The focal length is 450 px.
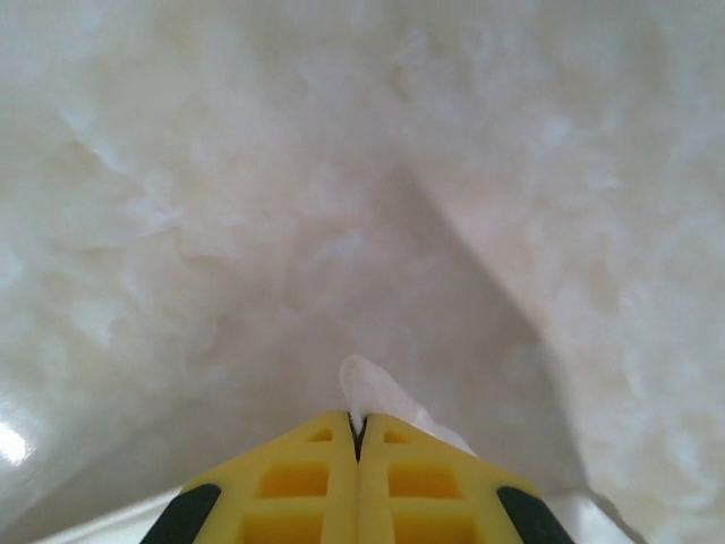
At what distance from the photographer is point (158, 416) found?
14.3cm

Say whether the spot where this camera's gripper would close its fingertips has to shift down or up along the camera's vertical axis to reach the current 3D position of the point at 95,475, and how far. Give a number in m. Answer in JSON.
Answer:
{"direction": "down", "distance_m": 0.031}

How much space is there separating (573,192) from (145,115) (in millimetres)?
142

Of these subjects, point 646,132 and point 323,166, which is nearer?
point 323,166

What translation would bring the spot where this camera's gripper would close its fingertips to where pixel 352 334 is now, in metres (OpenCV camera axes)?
(-0.002, -0.014, 0.058)

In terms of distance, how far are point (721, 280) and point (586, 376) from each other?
0.069 m

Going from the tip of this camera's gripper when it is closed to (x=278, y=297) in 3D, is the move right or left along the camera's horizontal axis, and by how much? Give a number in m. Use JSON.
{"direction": "left", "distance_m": 0.026}

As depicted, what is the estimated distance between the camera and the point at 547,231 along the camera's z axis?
15.9 cm

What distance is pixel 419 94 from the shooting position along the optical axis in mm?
140

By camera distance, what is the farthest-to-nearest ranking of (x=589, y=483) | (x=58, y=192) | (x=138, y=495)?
(x=589, y=483), (x=138, y=495), (x=58, y=192)

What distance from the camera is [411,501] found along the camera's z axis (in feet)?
0.200

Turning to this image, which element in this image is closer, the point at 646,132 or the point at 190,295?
the point at 190,295

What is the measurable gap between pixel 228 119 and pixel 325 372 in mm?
86

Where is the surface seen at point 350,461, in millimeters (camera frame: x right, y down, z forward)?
(-1, 30, 71)

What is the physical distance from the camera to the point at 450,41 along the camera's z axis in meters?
0.139

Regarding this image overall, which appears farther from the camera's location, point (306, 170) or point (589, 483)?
point (589, 483)

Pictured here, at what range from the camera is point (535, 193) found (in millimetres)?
155

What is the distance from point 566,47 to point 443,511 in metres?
0.151

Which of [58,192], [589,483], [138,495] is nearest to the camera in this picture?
[58,192]

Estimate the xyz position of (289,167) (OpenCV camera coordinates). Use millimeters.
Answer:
(-20, -33, 137)

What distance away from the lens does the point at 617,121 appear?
0.512ft

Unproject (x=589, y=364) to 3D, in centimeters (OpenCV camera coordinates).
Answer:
(9.2, 3.5, 17.4)

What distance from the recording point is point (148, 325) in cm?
13.8

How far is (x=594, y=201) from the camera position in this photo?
0.160 meters

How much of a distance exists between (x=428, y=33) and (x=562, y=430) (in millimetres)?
155

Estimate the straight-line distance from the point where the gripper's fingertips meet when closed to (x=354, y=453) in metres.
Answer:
0.020

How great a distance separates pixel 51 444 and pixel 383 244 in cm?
12.3
